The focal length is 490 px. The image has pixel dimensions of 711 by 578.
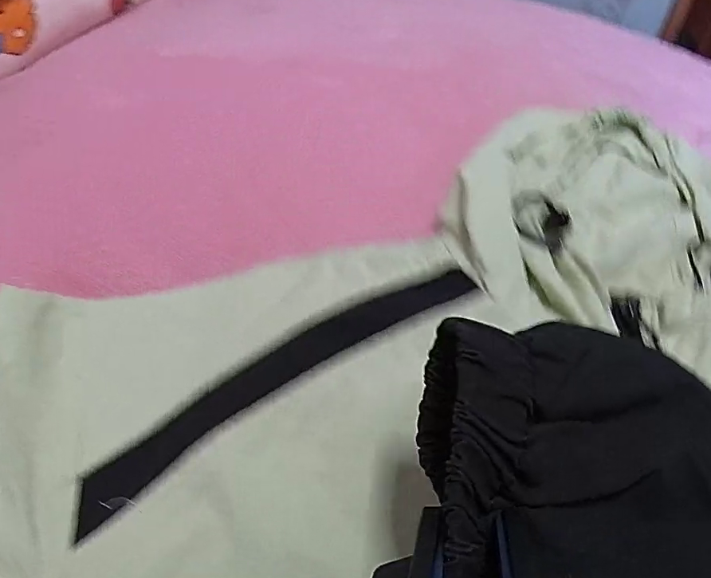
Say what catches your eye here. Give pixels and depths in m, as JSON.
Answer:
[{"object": "black elastic sleeve cuff", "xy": [473, 410], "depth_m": 0.114}, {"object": "pink bed", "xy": [225, 123], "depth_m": 0.383}]

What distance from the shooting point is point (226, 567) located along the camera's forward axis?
126 millimetres

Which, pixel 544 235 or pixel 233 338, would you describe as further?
pixel 544 235

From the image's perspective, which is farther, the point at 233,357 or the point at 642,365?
the point at 233,357

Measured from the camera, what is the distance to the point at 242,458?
0.152m

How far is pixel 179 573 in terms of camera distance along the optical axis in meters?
0.124

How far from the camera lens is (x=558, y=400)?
0.122 meters

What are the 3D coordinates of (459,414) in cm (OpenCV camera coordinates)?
(2.5, 3.0, 11.3)

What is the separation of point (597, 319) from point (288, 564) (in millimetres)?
178

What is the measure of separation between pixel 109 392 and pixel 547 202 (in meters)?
0.245

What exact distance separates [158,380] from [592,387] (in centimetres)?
15.2

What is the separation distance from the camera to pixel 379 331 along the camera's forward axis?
0.201 m

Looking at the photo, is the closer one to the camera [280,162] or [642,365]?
[642,365]

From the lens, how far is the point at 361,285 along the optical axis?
219mm

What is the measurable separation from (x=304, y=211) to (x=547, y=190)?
5.77 inches

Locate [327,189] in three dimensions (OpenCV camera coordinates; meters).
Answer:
(-0.020, -0.065, 0.313)

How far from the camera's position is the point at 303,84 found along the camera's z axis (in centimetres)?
45.3

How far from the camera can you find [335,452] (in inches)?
6.12
